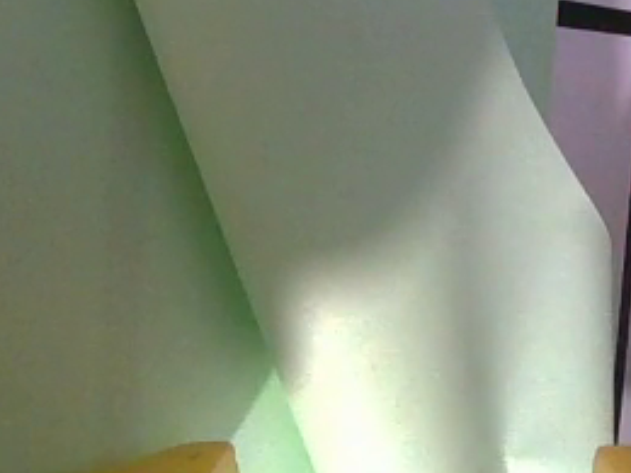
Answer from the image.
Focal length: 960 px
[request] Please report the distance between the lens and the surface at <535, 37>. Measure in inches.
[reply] The camera is 5.2 in from the surface at <535, 37>.
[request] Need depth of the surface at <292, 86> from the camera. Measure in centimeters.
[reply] It's about 9.1 cm away.
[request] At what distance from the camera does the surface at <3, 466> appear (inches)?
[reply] Looks like 3.4 in.
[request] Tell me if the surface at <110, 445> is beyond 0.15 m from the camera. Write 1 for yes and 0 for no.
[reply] 0
